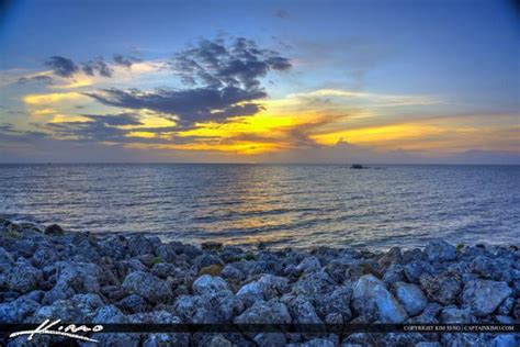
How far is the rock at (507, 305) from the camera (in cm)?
512.9
